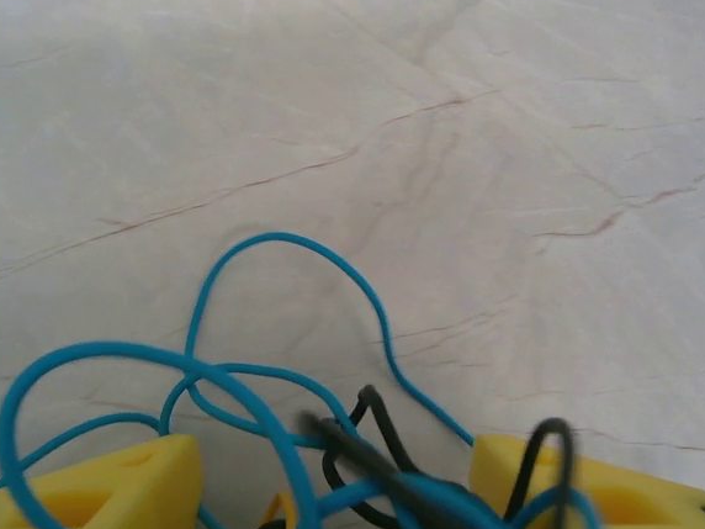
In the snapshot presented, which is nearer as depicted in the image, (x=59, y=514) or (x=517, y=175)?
(x=59, y=514)

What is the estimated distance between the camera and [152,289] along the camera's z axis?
0.108 meters

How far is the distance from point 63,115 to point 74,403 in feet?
0.232

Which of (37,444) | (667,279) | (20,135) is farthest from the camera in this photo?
(667,279)

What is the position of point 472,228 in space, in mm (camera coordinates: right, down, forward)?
(31, -9, 128)

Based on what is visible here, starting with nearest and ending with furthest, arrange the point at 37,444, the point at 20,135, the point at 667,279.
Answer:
the point at 37,444
the point at 20,135
the point at 667,279

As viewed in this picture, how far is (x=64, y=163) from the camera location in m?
0.113

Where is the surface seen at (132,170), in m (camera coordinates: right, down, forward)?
(-0.054, -0.023, 0.116)

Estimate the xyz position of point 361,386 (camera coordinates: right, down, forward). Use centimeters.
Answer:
(0.2, 2.8, 10.9)

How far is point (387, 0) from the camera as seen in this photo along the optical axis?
14.9 centimetres

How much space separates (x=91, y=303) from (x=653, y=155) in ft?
0.523

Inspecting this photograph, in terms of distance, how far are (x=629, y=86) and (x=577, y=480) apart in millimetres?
132

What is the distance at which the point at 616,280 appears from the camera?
0.131 meters

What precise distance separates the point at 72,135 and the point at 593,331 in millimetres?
139

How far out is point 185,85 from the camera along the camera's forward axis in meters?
0.127

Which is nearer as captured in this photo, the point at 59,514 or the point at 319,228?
the point at 59,514

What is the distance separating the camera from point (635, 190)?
5.61 inches

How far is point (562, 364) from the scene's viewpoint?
4.74 inches

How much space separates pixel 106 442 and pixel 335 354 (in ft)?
0.169

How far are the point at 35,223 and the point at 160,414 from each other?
2.09 inches

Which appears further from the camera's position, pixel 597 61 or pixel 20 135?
pixel 597 61

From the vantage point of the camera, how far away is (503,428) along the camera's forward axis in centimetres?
11.2

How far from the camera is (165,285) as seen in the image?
0.109m
